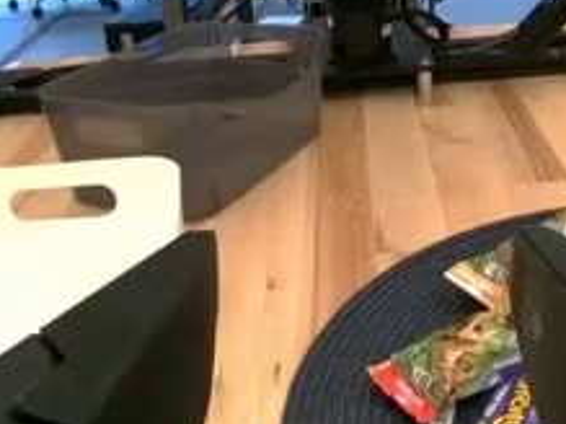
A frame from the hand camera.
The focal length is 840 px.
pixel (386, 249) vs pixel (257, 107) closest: pixel (386, 249)
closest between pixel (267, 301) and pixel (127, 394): pixel (127, 394)
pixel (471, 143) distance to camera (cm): 61.4
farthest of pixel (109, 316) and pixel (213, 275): pixel (213, 275)
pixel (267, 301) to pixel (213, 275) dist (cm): 35.3
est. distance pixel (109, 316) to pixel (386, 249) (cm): 41.4
